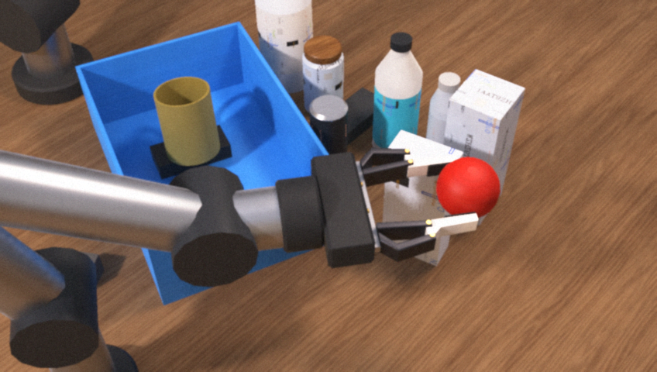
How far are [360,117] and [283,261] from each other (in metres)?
0.28

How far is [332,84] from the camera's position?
1.20 m

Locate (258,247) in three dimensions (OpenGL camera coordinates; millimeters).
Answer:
(-69, -61, -767)

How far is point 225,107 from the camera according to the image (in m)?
1.27

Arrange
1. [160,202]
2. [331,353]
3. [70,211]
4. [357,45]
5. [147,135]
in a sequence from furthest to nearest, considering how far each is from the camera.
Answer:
[357,45] → [147,135] → [331,353] → [160,202] → [70,211]

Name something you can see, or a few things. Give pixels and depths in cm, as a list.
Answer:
- mug (188,121): 107.4 cm
- bottle (397,92): 109.0 cm

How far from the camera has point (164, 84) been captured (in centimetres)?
110.7

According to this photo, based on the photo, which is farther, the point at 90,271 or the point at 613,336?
the point at 613,336

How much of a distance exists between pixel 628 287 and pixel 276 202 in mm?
528

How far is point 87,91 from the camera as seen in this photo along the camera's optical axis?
1.11 meters

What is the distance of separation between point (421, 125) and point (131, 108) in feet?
1.52

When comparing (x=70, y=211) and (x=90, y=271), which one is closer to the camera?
(x=70, y=211)

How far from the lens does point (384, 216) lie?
1029 millimetres

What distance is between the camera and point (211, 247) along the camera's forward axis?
2.405 ft

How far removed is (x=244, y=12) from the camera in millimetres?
1454

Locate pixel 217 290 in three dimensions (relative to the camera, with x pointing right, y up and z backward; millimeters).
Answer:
(-146, -137, -1022)

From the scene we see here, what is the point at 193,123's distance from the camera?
3.539ft

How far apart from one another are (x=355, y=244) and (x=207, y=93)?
43.0 centimetres
